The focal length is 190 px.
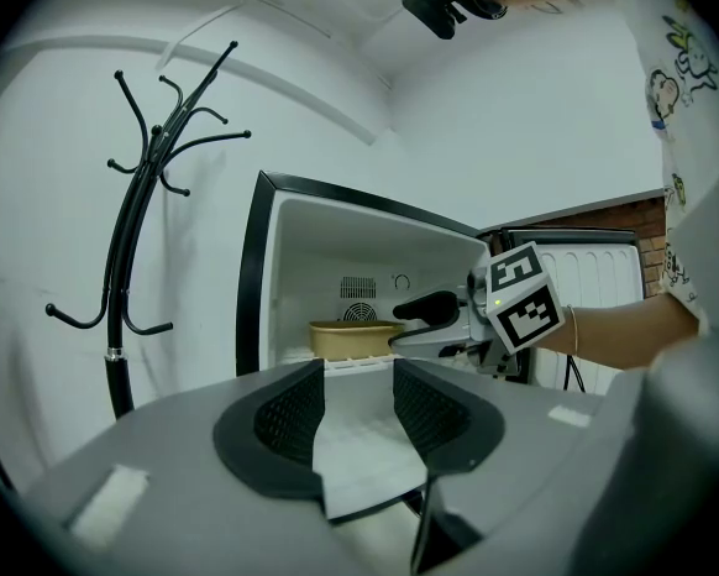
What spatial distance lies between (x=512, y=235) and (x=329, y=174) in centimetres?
79.3

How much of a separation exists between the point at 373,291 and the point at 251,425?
39.8 centimetres

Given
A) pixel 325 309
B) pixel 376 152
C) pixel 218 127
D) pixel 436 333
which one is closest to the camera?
pixel 436 333

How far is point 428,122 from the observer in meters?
0.91

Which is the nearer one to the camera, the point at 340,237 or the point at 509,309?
the point at 509,309

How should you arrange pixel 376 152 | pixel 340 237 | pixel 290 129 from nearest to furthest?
pixel 340 237, pixel 290 129, pixel 376 152

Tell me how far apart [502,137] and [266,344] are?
1.18 m

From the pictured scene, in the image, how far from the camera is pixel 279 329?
345 mm

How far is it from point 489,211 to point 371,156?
0.77 m

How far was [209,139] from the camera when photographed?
28.1 centimetres

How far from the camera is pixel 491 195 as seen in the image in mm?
677

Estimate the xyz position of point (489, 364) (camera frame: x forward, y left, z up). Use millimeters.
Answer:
(176, -144, -87)

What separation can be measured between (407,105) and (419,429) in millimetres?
1780

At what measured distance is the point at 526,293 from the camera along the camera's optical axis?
0.13m

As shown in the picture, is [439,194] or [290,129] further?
[439,194]

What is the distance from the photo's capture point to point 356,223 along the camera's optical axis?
0.768 ft

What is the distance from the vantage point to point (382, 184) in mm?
988

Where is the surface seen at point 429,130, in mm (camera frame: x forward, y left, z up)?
(905, -442, 989)

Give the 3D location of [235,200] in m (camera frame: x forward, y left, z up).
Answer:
(0.519, 0.418, 0.286)

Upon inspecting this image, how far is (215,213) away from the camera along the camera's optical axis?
0.48 meters

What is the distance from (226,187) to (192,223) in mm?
169

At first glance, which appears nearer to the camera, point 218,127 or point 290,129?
point 218,127

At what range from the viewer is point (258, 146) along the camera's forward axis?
566 millimetres
